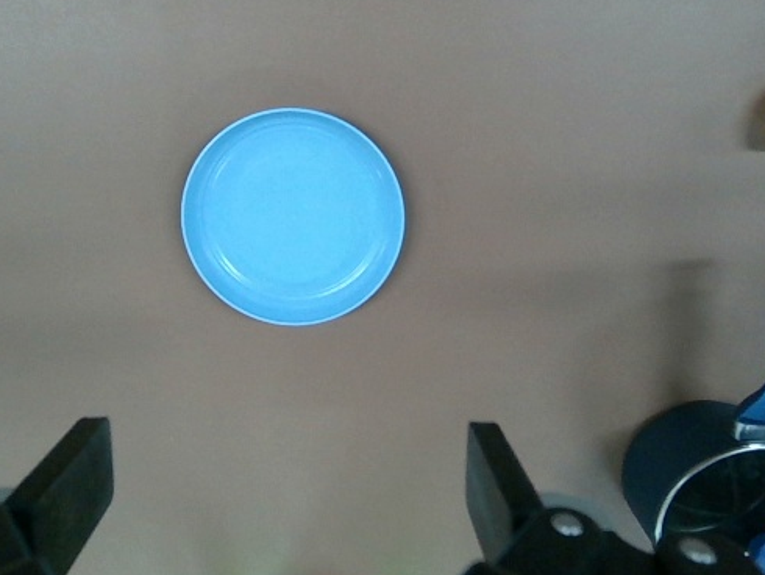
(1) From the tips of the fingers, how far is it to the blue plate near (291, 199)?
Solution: approx. 15.7 inches
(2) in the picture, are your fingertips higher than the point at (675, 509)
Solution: yes
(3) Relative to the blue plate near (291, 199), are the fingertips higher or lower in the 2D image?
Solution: lower
